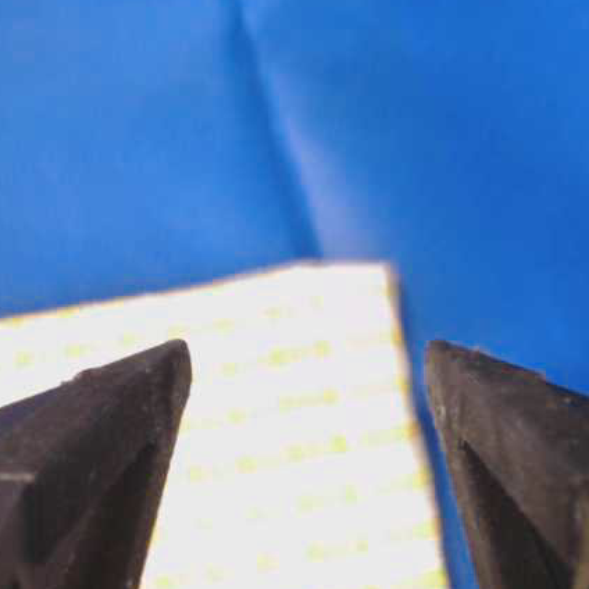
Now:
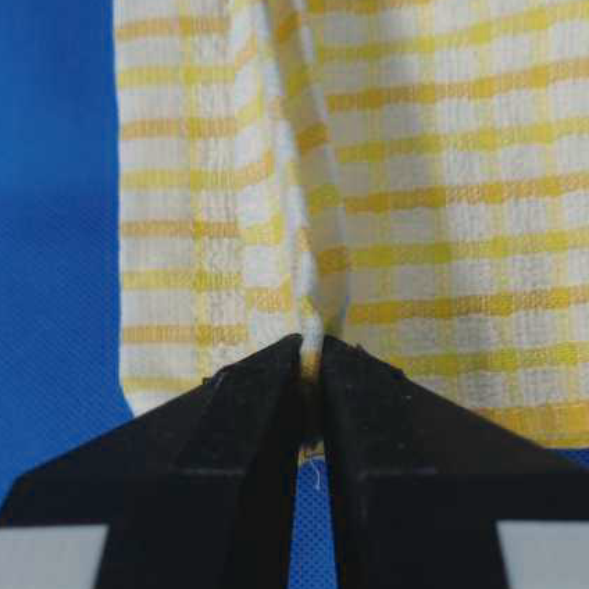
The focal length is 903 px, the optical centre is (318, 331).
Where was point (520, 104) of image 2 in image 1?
out of view
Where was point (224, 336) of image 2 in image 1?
out of view
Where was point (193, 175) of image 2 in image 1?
out of view
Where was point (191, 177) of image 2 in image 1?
out of view
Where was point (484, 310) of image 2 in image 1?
out of view
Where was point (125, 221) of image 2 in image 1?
out of view
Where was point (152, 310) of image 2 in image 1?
out of view
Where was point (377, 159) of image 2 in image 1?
out of view
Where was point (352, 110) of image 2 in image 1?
out of view
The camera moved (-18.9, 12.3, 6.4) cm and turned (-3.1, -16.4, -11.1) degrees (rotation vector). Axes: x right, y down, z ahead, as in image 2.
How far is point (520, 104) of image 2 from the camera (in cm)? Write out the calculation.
Match in image 1: out of view, so can't triangulate
Depth ≈ 19.9 cm
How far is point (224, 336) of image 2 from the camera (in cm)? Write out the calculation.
Match in image 1: out of view, so can't triangulate
Depth ≈ 19.5 cm
